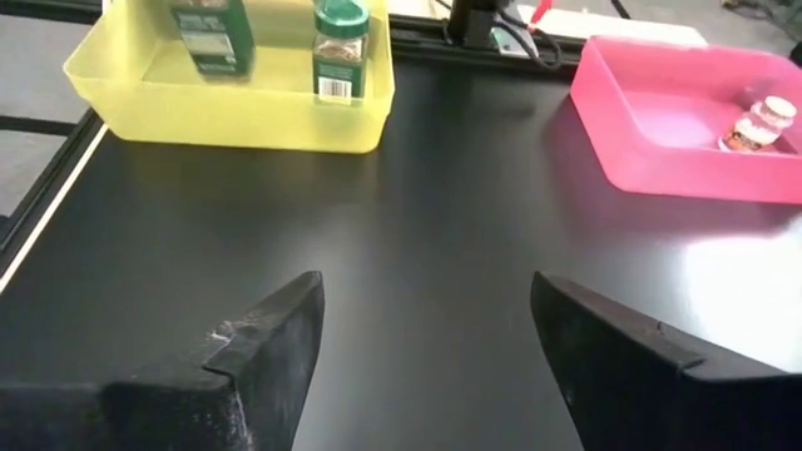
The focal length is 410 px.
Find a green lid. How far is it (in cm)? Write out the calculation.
Position in the image: (341, 19)
Endpoints: (315, 19), (367, 19)
Size in the image = 367 − 315 = 52 px
True size ≈ 4.1 cm
Distance from the camera = focal length × true size ÷ size in the image = 410 × 4.1 ÷ 52 = 32.3 cm
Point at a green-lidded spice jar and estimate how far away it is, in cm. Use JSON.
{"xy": [209, 19], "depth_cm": 35.7}
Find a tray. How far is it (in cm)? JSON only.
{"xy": [661, 94], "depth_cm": 51.1}
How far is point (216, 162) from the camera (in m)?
0.355
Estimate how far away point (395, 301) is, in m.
0.298
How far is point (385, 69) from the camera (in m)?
0.376
